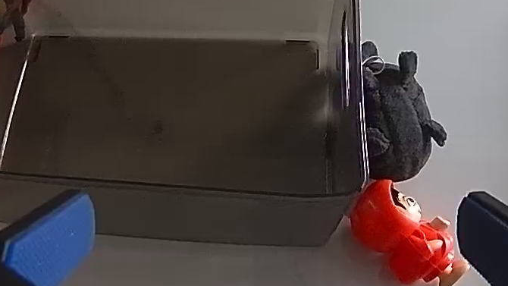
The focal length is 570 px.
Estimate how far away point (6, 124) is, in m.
0.457
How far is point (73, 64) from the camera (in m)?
0.493
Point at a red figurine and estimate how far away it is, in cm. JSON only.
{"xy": [384, 218], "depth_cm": 37.7}
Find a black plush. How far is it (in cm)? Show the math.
Position in the image: (400, 129)
Edges: (401, 52), (408, 179)
Size in pixels = √((408 − 401)² + (179 − 52)²) = 127 px
Actual size ≈ 9.2 cm
Distance from the camera = focal length × actual size ÷ size in pixels = 570 × 9.2 ÷ 127 = 41.3 cm
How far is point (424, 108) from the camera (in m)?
0.404
